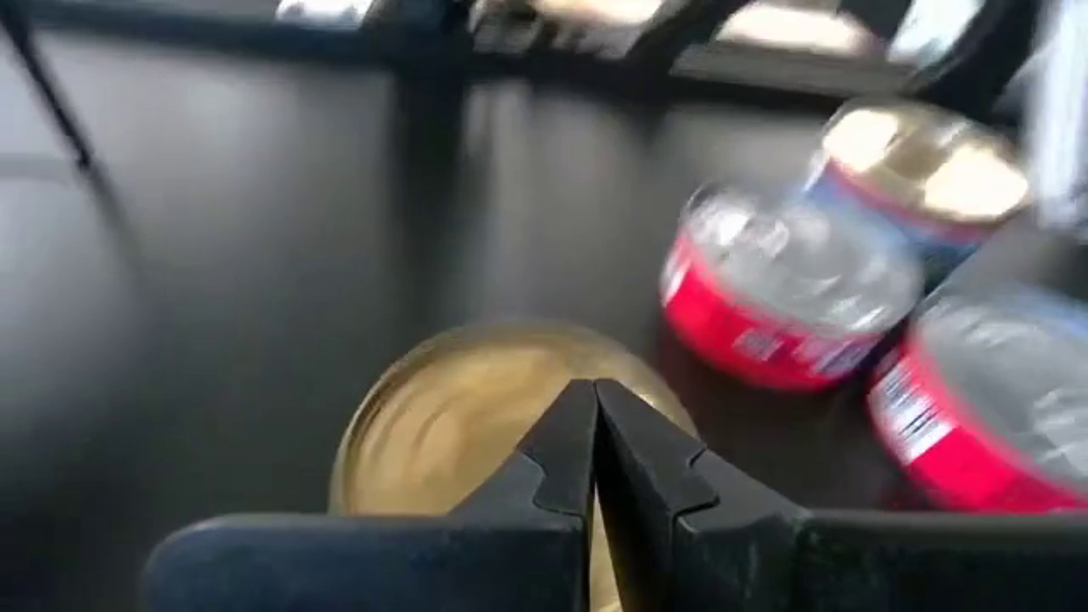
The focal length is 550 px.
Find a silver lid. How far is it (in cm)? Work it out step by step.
Location: (799, 262)
Edge pixels: (689, 207), (905, 312)
Size in pixels = √((905 - 689)² + (312 - 207)²) = 240 px
Real size ≈ 8.4 cm
Distance from the camera = focal length · real size / size in pixels = 550 · 8.4 / 240 = 19.2 cm
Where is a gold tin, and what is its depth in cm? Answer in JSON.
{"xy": [935, 164], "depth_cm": 23.8}
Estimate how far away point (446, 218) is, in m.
0.24
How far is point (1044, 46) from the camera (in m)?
0.31
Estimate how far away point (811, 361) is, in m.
0.19
